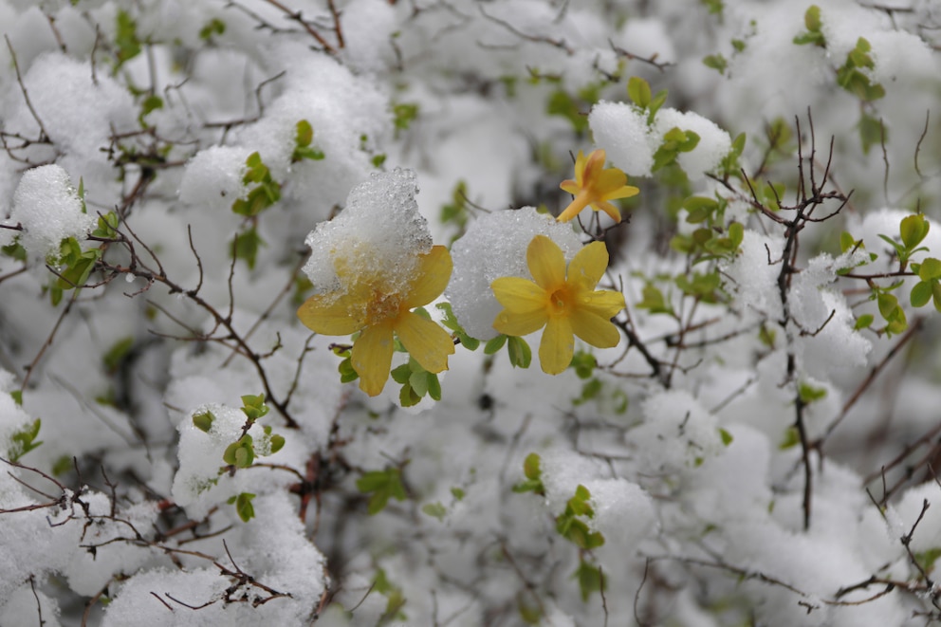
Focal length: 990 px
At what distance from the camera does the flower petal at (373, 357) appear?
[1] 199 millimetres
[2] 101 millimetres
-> 1
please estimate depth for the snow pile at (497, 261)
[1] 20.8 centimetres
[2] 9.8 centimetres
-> 1
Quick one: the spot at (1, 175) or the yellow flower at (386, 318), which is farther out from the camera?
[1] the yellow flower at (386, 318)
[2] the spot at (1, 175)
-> 2
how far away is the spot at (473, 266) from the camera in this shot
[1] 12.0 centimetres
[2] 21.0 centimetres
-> 2
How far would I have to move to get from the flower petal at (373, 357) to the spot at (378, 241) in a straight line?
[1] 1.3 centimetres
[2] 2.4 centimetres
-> 2
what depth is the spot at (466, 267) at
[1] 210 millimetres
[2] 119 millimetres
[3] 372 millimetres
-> 1
